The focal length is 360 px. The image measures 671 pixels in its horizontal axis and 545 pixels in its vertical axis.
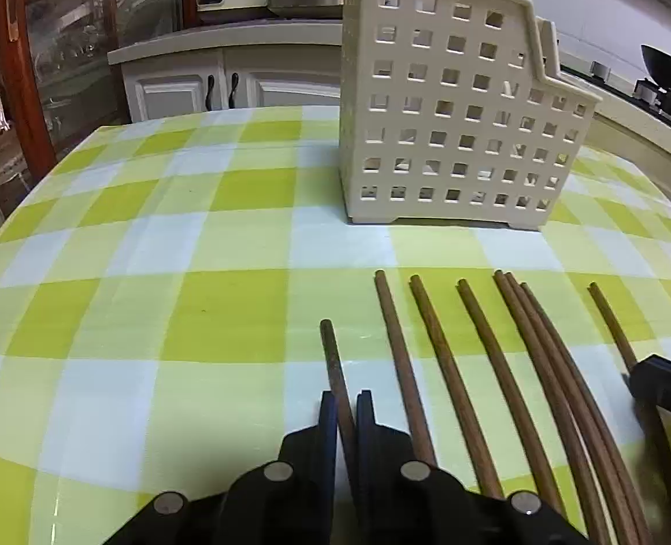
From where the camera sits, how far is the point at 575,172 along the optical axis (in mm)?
324

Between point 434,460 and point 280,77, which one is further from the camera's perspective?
point 280,77

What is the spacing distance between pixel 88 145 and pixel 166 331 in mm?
352

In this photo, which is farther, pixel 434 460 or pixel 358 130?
pixel 358 130

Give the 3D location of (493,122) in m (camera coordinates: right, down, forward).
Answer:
(0.083, -0.083, 0.167)

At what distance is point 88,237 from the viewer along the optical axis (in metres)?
0.206

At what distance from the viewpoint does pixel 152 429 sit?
0.384 ft

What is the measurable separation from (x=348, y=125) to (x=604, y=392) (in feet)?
0.638

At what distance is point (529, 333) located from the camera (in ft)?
0.505

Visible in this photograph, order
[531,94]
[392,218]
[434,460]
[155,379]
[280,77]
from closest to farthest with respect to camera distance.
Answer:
1. [434,460]
2. [155,379]
3. [531,94]
4. [392,218]
5. [280,77]

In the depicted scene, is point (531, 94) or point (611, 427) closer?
point (611, 427)

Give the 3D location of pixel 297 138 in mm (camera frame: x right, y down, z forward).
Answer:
(-35, -124, 312)

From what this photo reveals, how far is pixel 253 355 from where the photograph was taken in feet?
0.475

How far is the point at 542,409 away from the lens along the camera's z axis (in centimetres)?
12.6

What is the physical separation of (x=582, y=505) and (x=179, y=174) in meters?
0.330

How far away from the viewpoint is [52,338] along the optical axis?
145 mm

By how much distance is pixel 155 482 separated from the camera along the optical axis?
10.1 centimetres

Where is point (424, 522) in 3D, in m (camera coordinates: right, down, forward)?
(0.018, 0.050, 0.057)

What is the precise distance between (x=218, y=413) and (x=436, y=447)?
0.276ft

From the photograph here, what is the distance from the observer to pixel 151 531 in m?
0.048

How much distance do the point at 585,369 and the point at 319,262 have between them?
0.150m

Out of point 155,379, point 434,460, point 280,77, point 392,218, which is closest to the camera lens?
point 434,460

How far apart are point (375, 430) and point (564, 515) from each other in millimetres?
90
